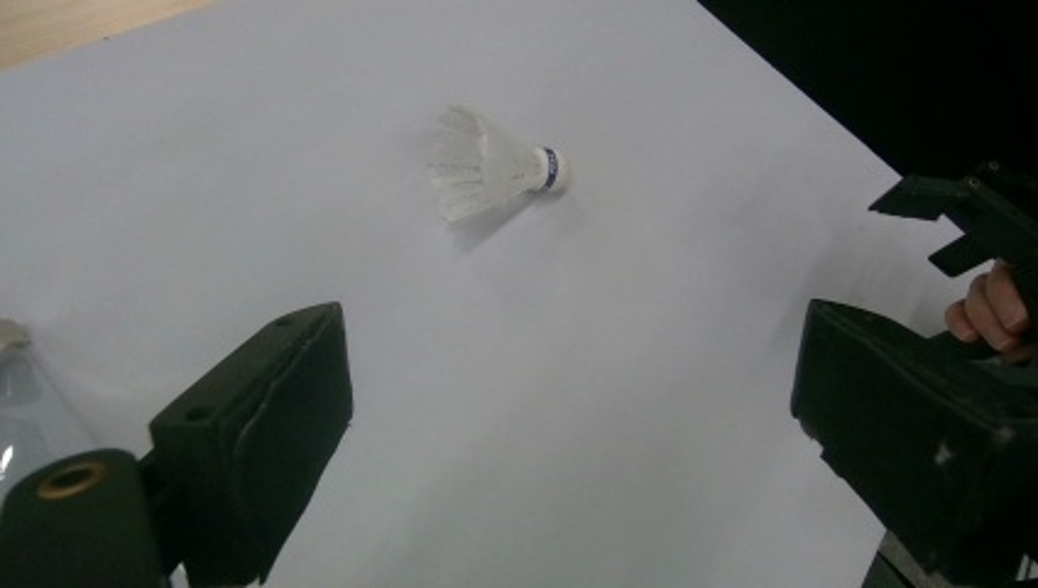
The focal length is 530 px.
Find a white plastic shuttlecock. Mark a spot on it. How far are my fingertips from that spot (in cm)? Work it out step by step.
Where the fingertips would meet: at (564, 329), depth ≈ 11.4 cm
White plastic shuttlecock: at (488, 167), depth ≈ 27.3 cm
Forward = object depth - fingertip depth = 27.3 - 11.4 = 15.9 cm
Right of the fingertips ≈ -2.6 cm
Down from the fingertips ≈ -7.2 cm
Distance = √(forward² + right² + down²) = √(15.9² + (-2.6)² + (-7.2)²) = 17.6 cm
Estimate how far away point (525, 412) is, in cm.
27.2
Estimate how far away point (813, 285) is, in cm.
36.1
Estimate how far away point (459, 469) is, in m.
0.252
